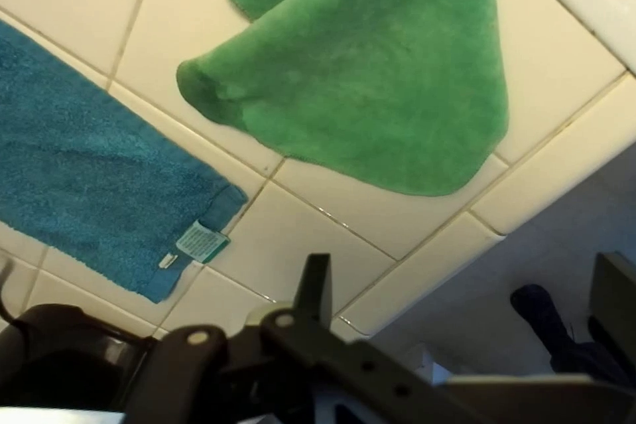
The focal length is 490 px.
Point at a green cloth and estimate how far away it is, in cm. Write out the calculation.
Pixel: (370, 87)
Opposite edges: (177, 82), (505, 82)
Span in pixels = 505 - 177 = 328 px
Actual span ≈ 18.4 cm
Distance = focal length × actual span / span in pixels = 490 × 18.4 / 328 = 27.5 cm
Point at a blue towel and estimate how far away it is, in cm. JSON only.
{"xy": [79, 154], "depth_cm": 32.6}
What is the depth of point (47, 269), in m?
0.42
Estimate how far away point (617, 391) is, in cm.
9.4
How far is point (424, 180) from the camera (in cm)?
30.3
